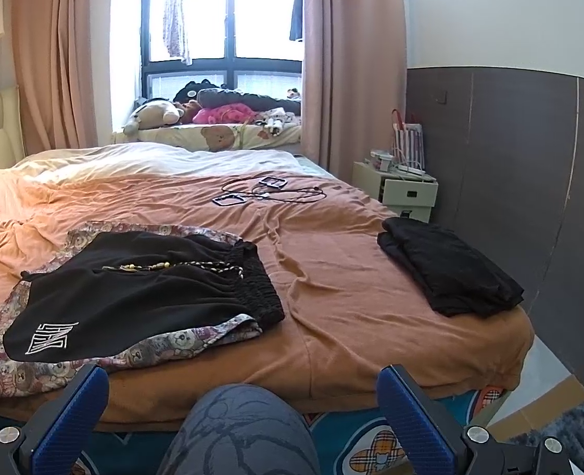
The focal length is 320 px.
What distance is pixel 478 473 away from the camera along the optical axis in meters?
0.05

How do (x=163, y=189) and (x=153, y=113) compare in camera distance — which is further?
(x=153, y=113)

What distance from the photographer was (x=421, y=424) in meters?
0.08

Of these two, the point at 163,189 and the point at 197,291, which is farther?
the point at 163,189

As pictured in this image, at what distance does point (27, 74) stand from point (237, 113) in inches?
49.40

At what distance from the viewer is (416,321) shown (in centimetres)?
42.1

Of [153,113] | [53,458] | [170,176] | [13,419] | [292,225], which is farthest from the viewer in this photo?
[153,113]

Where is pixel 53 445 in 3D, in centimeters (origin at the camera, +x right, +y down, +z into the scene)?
(-5.8, 5.1, 5.4)

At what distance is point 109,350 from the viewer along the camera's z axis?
0.31 meters

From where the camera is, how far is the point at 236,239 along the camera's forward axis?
567 millimetres

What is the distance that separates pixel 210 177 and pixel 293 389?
0.83 m

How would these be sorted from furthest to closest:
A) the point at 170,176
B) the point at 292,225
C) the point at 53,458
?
the point at 170,176 > the point at 292,225 > the point at 53,458

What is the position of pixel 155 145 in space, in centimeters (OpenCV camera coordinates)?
(-61.4, -44.6, 140.2)

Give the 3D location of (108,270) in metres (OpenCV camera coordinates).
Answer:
(-0.292, 0.047, 0.466)

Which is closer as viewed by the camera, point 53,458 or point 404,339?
point 53,458

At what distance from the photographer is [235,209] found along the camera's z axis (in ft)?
2.54

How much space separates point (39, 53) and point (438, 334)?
2.10 m

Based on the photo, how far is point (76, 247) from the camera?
570 mm

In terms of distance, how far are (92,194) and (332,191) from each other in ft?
2.53

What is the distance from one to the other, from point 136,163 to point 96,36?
3.248 ft

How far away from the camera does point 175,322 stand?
353 millimetres

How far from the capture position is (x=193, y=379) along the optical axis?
325 mm

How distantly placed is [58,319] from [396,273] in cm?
52.4
